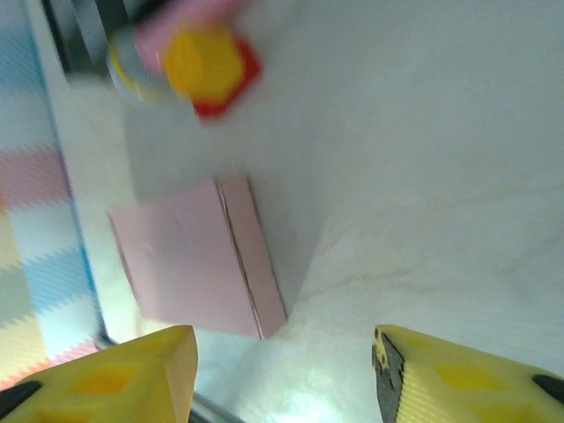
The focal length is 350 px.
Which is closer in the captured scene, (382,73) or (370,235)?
(382,73)

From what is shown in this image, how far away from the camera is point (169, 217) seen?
1.010 ft

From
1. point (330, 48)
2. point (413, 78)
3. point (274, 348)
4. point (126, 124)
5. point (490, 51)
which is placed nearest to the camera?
point (490, 51)

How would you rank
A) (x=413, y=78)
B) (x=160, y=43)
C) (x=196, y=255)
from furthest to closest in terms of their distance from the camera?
(x=196, y=255) → (x=160, y=43) → (x=413, y=78)

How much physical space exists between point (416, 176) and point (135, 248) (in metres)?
0.290

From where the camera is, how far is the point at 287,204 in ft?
0.873

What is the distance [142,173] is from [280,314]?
0.735 feet

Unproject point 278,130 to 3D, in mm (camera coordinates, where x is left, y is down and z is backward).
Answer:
(0, -60, -255)

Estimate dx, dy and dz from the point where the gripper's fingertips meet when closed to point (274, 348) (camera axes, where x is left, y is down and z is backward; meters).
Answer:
(0.005, 0.089, -0.224)

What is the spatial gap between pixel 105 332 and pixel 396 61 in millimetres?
679

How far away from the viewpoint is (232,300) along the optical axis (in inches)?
10.88

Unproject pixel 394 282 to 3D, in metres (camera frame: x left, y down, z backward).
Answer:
(-0.076, 0.045, -0.225)

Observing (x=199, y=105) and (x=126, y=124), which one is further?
(x=126, y=124)

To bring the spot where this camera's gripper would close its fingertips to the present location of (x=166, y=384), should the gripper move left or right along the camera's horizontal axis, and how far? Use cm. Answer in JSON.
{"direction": "left", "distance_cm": 2.5}

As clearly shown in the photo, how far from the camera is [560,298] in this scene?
17.0 centimetres

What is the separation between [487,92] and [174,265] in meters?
0.271

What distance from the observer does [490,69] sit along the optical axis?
0.166 meters

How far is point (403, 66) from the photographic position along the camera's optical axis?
0.625ft

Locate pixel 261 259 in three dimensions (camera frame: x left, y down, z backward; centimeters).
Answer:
(1.4, 3.8, -28.2)

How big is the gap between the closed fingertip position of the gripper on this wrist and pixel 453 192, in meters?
0.143

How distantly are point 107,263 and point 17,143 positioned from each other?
0.234 metres

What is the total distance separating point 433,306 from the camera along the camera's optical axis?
0.212 m

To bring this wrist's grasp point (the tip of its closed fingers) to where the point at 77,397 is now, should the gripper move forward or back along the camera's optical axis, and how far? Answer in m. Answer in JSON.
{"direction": "back", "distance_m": 0.033}

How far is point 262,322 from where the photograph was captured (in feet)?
0.900

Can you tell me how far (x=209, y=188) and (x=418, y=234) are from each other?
0.152m

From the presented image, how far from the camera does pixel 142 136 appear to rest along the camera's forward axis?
37.1 cm

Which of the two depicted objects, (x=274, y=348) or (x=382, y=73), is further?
(x=274, y=348)
